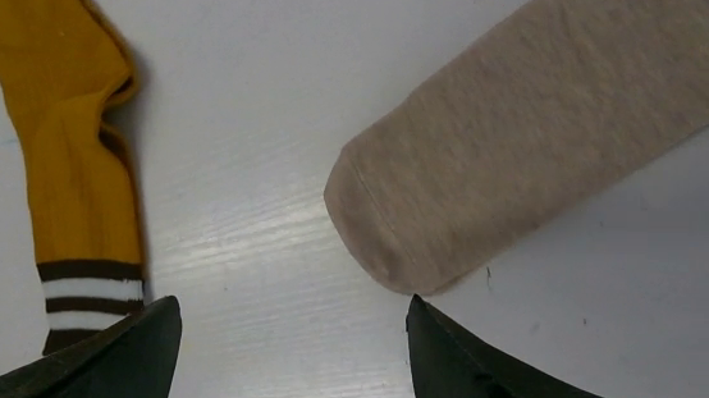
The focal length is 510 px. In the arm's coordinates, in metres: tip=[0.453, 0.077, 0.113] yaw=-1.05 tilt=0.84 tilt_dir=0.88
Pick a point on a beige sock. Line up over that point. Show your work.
Beige sock: pixel (588, 82)
Spot straight below the gripper: (370, 270)
Error right in the picture ≈ 0.086 m
Error up in the picture ≈ 0.078 m
Picture right, in the arm's axes = (cos(yaw), sin(yaw)) = (cos(-1.05), sin(-1.05)) = (0.498, -0.867)
Picture up, in the arm's axes = (-sin(yaw), cos(yaw)) = (0.867, 0.498)
Move = error right × picture right + error up × picture up = 0.086 × (0.498, -0.867) + 0.078 × (0.867, 0.498) = (0.110, -0.036) m
Goal = tip + move = (0.453, 0.077) + (0.110, -0.036) = (0.563, 0.041) m
Length of the move = √(0.110² + (-0.036)²) = 0.116 m
Lined up before the move (within 0.02 m)? 0.116 ≥ 0.02, so no
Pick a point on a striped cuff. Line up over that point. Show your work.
Striped cuff: pixel (90, 296)
Spot straight below the gripper: (370, 270)
Error right in the picture ≈ -0.170 m
Error up in the picture ≈ -0.025 m
Picture right, in the arm's axes = (cos(yaw), sin(yaw)) = (cos(-1.05), sin(-1.05)) = (0.498, -0.867)
Picture up, in the arm's axes = (-sin(yaw), cos(yaw)) = (0.867, 0.498)
Move = error right × picture right + error up × picture up = -0.170 × (0.498, -0.867) + (-0.025) × (0.867, 0.498) = (-0.106, 0.135) m
Goal = tip + move = (0.453, 0.077) + (-0.106, 0.135) = (0.347, 0.212) m
Length of the move = √((-0.106)² + 0.135²) = 0.172 m
Lined up before the move (within 0.02 m)? 0.172 ≥ 0.02, so no
